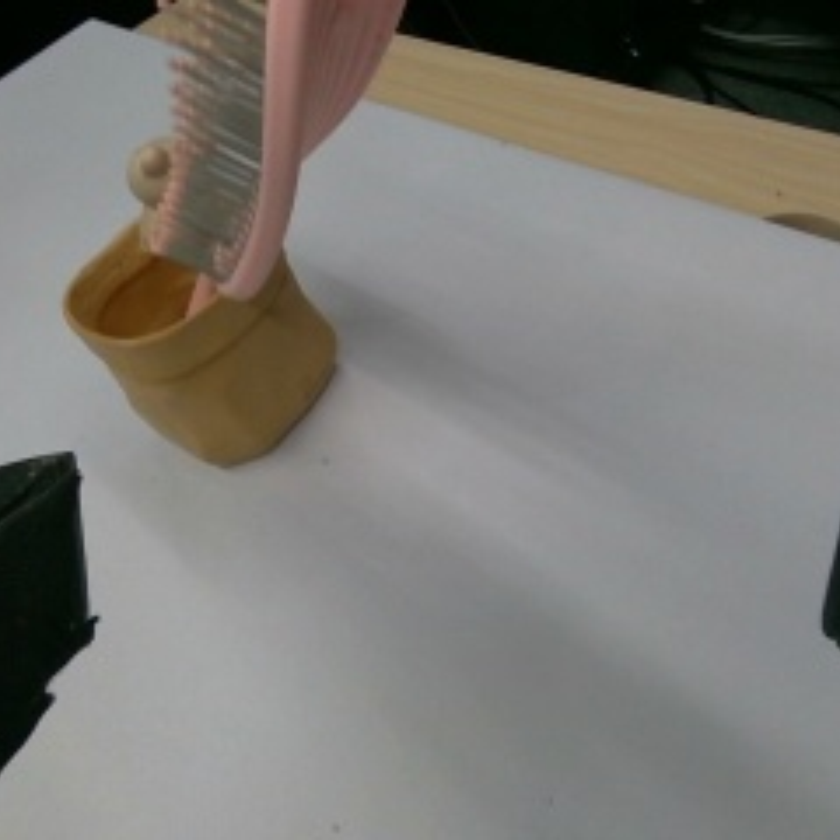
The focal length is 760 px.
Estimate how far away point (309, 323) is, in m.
0.293
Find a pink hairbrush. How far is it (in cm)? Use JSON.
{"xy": [278, 61], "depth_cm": 13.1}
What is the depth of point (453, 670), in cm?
23.7
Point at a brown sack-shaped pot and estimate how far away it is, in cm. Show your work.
Location: (222, 372)
Opposite edges: (117, 241), (295, 419)
Size in pixels = sqrt((295 - 117)^2 + (419 - 241)^2) = 252 px
True size ≈ 9.4 cm
Depth = focal length * true size / size in pixels = 760 * 9.4 / 252 = 28.3 cm
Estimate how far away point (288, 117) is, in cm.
13.7
